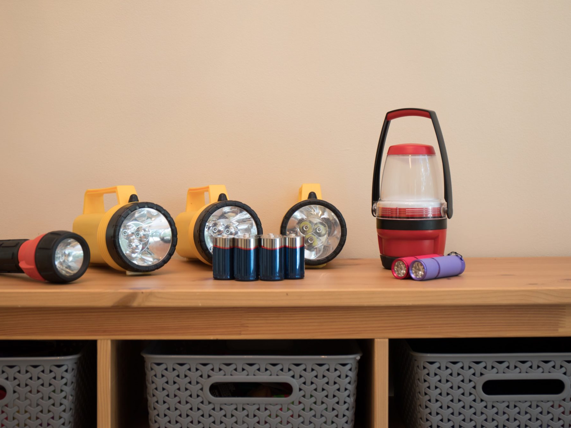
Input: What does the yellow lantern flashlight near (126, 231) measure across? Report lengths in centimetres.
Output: 9.7cm
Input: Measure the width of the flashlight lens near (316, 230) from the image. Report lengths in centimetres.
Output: 8.2cm
